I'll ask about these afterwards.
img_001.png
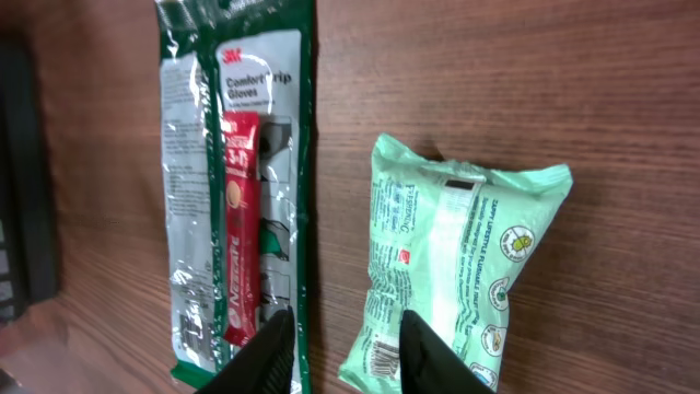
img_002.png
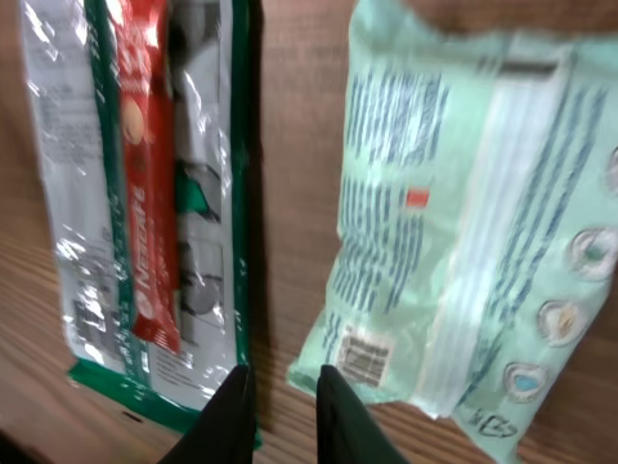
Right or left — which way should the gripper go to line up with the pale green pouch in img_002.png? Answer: Right.
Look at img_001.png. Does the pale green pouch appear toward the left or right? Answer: Right.
